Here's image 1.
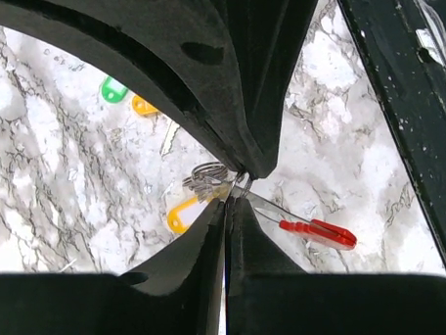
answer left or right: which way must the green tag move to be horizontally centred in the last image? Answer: right
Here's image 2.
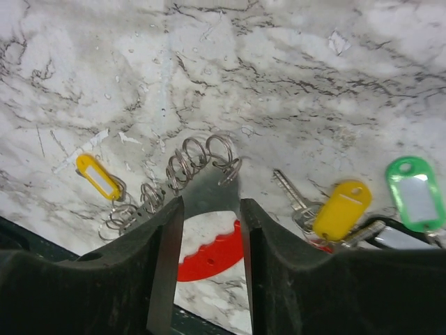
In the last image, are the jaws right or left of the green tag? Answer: left
